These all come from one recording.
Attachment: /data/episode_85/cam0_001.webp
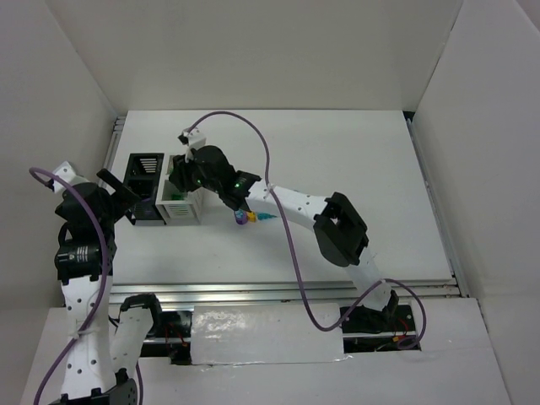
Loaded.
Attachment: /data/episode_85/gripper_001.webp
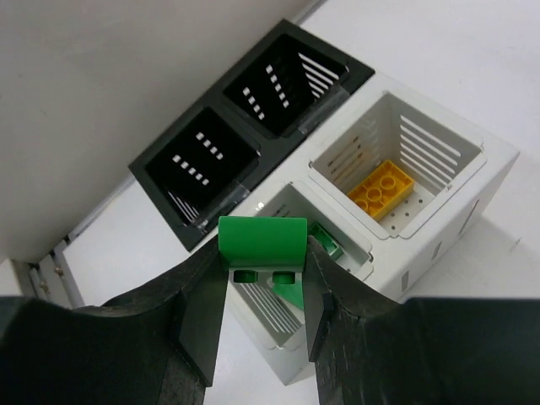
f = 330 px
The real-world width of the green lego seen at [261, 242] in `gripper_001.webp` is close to 2.0 cm.
